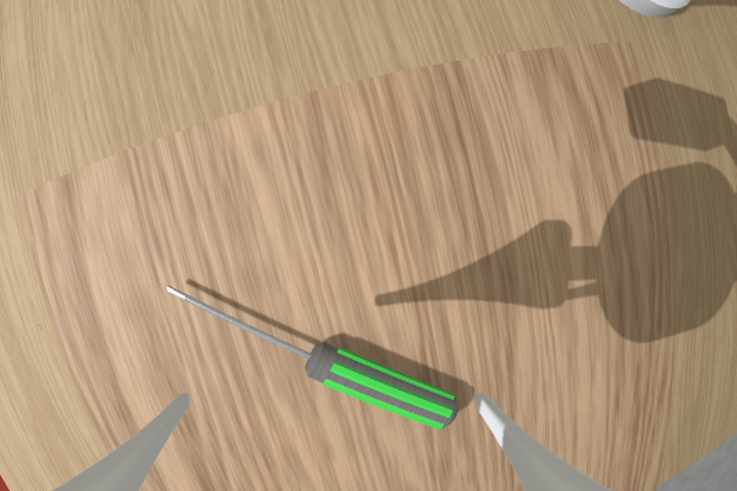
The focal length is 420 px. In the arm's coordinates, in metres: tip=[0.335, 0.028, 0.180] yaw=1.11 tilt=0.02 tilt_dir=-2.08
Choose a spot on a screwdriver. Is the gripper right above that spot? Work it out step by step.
Screwdriver: at (362, 377)
Going straight down, the gripper lands at: (335, 322)
Offset right in the picture ≈ 0.013 m
Offset up in the picture ≈ -0.020 m
Picture right, in the arm's axes = (cos(yaw), sin(yaw)) = (cos(1.11), sin(1.11)) = (0.445, 0.896)
Picture up, in the arm's axes = (-sin(yaw), cos(yaw)) = (-0.896, 0.445)
Move = offset right · picture right + offset up · picture up = 0.013 · (0.445, 0.896) + (-0.020) · (-0.896, 0.445) = (0.024, 0.003) m
New position = tip + move = (0.335, 0.028) + (0.024, 0.003) = (0.359, 0.031) m
Length of the move = √(0.024² + 0.003²) = 0.024 m
Lined up (within 0.02 m)? 0.024 ≥ 0.02, so no
